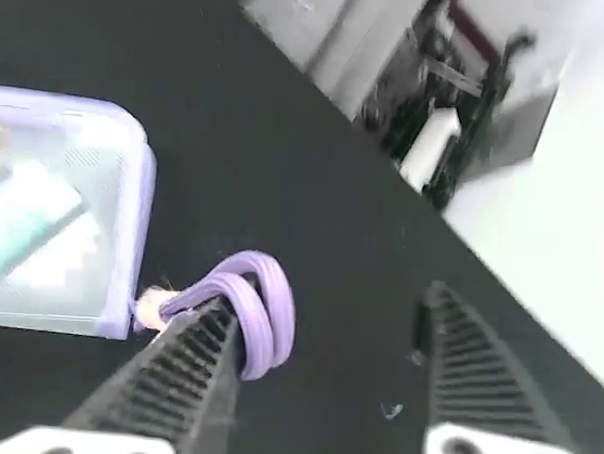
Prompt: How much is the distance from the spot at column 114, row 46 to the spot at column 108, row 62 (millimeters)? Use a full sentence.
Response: The direct distance between the spot at column 114, row 46 and the spot at column 108, row 62 works out to 14 mm.

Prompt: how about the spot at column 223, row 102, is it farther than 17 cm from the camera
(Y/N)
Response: Y.

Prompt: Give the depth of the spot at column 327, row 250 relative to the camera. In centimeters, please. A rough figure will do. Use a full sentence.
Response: The spot at column 327, row 250 appears at a camera distance of 39 cm.

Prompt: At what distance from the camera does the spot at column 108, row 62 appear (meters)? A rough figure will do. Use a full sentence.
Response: The distance between the lens and the spot at column 108, row 62 is 0.34 m.

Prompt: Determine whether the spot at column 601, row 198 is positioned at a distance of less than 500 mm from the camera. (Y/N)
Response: N.

